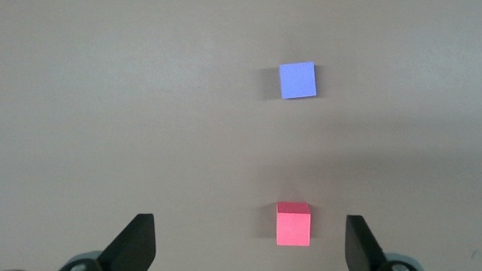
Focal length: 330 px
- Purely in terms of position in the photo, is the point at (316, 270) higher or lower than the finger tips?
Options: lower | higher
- lower
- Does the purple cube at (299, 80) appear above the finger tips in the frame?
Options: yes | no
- yes
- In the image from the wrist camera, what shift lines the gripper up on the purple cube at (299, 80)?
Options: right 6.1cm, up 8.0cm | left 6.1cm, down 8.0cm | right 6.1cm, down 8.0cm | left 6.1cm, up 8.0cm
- right 6.1cm, up 8.0cm
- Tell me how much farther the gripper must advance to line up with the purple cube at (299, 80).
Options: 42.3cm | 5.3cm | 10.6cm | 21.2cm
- 42.3cm
